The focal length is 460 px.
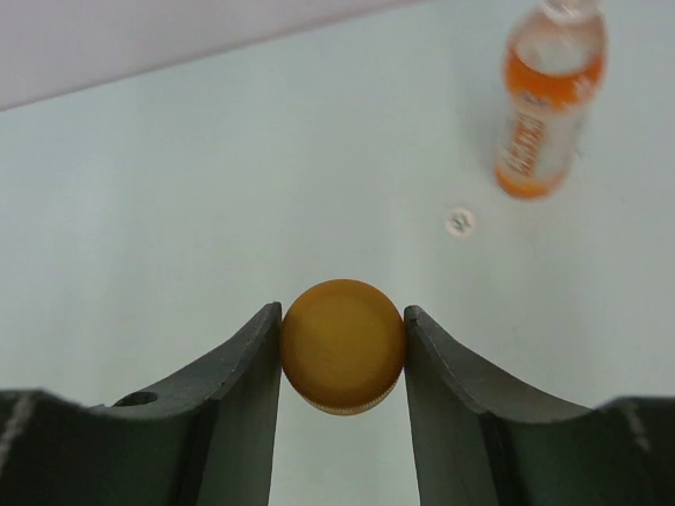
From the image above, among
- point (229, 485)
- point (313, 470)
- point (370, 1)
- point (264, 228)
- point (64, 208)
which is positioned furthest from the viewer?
point (64, 208)

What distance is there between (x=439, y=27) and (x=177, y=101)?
0.342 m

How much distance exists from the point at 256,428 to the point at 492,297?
343 mm

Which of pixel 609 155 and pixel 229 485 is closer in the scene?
pixel 229 485

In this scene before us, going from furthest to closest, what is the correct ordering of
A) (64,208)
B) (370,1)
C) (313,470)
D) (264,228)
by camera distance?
(64,208)
(370,1)
(264,228)
(313,470)

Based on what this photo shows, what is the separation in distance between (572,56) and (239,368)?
276 millimetres

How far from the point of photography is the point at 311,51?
0.568 metres

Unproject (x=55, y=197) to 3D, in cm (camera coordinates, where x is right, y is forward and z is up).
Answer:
(-37.3, 60.6, 7.4)

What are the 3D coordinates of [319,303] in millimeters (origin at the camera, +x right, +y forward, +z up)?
(-5, 139, -15)

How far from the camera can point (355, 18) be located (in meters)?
0.568

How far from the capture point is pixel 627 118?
1.412ft

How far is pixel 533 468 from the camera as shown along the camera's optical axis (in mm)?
51

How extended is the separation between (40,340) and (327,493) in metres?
0.383

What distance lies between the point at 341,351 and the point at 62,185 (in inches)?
24.12

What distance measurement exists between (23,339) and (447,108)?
0.555 m

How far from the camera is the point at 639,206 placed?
400 millimetres

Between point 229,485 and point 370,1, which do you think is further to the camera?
point 370,1

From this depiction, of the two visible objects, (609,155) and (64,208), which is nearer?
(609,155)

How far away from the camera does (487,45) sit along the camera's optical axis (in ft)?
1.644

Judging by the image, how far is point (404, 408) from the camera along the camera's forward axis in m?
0.396

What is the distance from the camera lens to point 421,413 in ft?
0.371

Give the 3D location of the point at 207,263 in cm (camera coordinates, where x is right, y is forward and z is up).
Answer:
(-14.3, 50.4, -1.2)

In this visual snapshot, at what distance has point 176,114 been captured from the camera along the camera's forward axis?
1.953 ft
